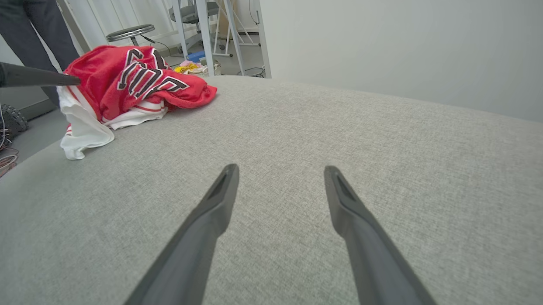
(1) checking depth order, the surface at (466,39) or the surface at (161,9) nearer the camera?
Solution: surface at (466,39)
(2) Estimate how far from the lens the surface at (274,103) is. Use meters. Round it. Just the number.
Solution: 0.31
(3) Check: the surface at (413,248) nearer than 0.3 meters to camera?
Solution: Yes
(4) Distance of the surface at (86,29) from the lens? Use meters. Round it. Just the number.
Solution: 2.07
